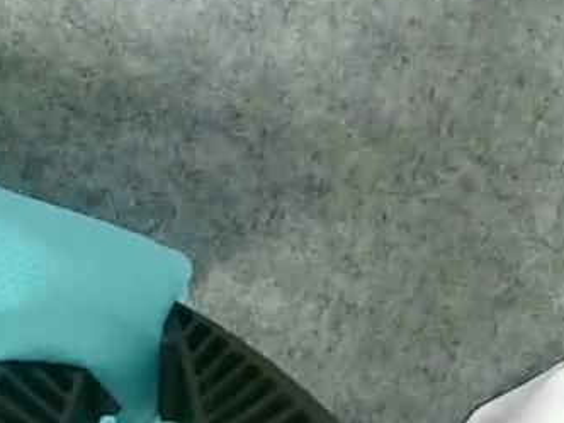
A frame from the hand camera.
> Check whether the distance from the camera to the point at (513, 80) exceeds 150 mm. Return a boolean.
True
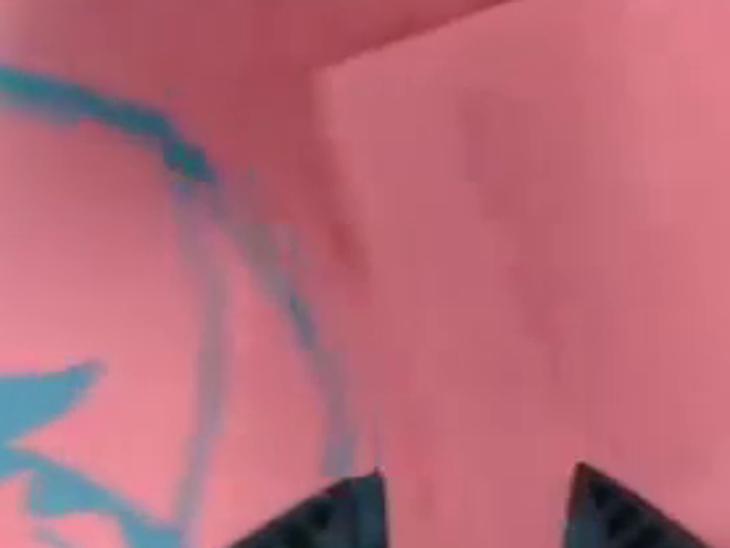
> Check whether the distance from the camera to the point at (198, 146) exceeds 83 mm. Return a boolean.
True
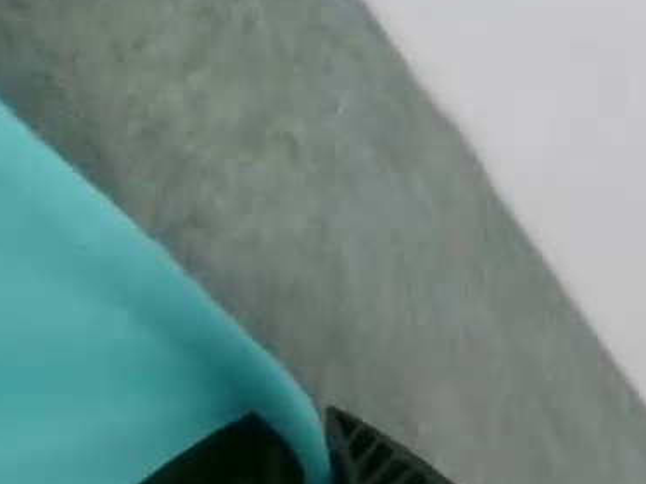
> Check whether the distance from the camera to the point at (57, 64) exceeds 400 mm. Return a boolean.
False
